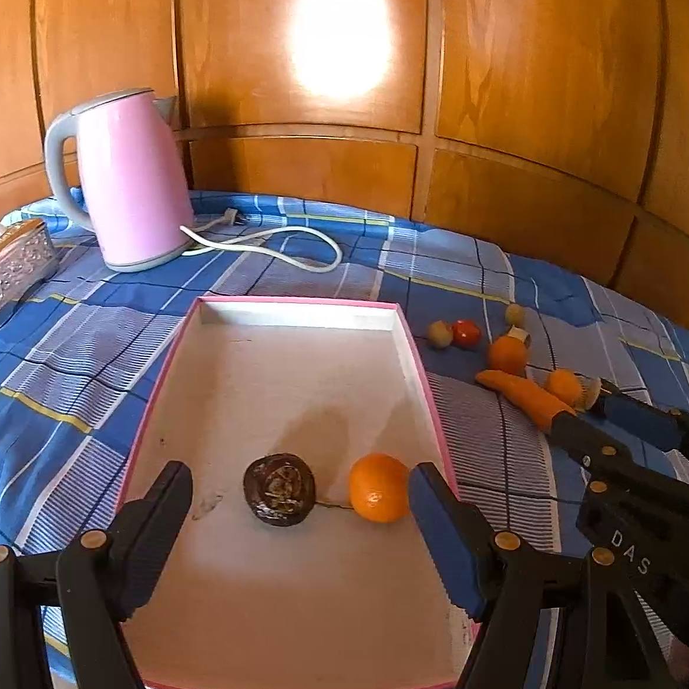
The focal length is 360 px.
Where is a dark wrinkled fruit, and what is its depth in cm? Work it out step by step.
Pixel: (279, 490)
Edges: (244, 496), (314, 484)
Size in the image = sqrt((314 - 244)^2 + (496 - 484)^2) = 71 px
Real size: about 4.0 cm
Distance = focal length * real size / size in the image = 360 * 4.0 / 71 = 20.3 cm
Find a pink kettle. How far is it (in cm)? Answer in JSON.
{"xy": [131, 182], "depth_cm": 36.5}
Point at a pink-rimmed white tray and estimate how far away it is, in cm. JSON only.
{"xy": [291, 311], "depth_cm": 32.5}
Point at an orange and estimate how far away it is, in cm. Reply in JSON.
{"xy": [377, 486], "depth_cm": 18.2}
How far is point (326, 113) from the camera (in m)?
0.428
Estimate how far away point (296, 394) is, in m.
0.274
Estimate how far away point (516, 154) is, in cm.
38.4
